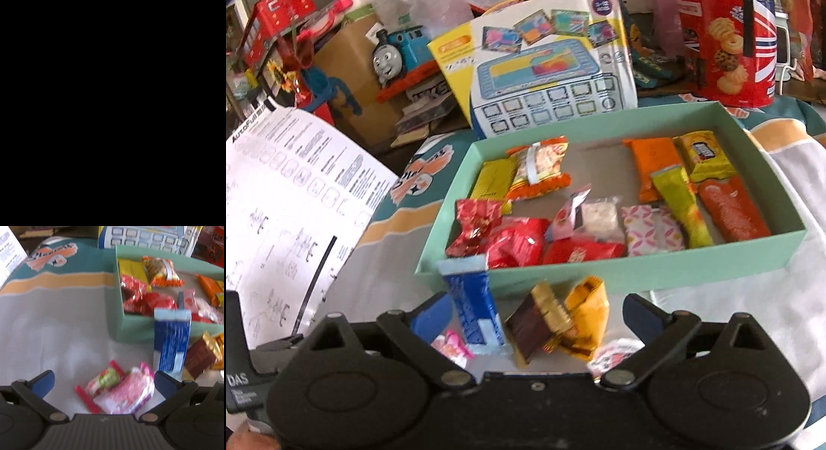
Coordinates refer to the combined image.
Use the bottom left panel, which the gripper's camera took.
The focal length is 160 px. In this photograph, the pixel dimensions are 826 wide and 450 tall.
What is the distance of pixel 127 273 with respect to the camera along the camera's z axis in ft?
1.005

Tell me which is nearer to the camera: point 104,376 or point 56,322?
point 104,376

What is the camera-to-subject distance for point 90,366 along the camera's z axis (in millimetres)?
210

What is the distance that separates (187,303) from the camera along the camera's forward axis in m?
0.272

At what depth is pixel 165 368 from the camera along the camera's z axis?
20.3 centimetres

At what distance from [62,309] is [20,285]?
0.143m

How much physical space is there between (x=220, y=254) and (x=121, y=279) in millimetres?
457

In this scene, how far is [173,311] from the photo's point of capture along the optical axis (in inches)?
7.44

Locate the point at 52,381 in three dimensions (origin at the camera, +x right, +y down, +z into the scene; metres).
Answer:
(-0.051, 0.038, 0.125)

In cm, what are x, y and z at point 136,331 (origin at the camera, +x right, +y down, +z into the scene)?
(3.3, -0.9, 21.3)

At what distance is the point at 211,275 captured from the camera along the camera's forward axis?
373 mm

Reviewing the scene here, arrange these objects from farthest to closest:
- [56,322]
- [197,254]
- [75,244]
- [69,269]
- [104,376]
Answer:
[197,254], [75,244], [69,269], [56,322], [104,376]

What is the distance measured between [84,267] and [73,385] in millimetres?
277

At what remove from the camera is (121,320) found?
7.97 inches

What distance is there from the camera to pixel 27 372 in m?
0.192

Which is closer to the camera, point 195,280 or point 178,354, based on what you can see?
point 178,354

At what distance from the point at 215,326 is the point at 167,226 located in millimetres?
336
